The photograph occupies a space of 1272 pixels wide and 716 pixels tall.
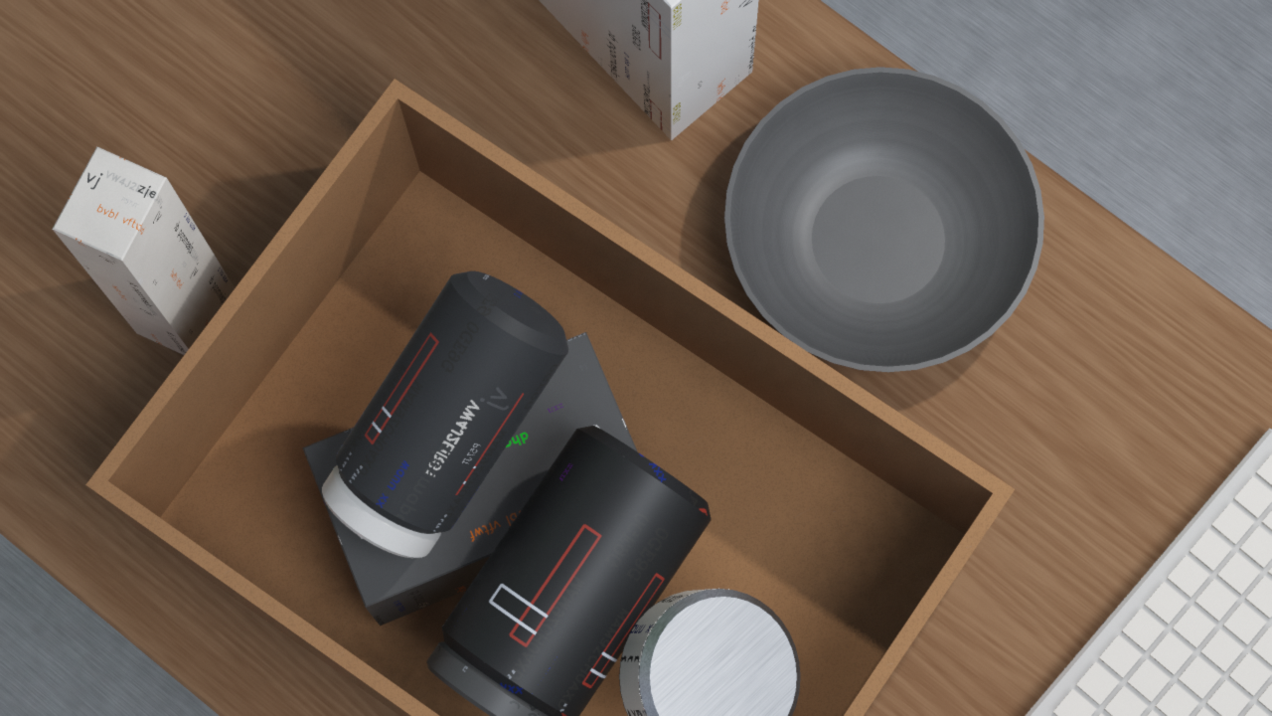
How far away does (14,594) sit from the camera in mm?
2216

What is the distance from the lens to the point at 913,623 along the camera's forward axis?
121.4 cm

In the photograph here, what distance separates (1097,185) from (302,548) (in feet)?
3.796

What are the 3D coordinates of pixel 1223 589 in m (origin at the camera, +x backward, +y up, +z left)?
(-1.320, -0.122, -0.311)

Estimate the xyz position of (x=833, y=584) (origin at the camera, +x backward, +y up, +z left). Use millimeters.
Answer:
(-1338, -121, -106)

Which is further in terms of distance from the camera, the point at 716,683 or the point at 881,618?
the point at 881,618

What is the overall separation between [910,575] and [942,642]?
1.56 inches

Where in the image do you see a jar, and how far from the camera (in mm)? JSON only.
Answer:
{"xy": [444, 414], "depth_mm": 1202}

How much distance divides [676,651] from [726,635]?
2.8cm

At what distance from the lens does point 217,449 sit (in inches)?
53.56

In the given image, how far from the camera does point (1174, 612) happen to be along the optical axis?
1.317 meters

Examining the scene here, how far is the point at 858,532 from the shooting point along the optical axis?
1344 millimetres

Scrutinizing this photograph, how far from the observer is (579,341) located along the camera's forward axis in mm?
1303

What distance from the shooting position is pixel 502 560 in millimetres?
1217

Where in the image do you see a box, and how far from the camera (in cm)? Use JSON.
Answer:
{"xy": [143, 251], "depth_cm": 121.0}

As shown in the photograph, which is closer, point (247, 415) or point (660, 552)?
point (660, 552)

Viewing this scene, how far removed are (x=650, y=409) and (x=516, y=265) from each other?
111mm

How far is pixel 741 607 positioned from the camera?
121.1 centimetres
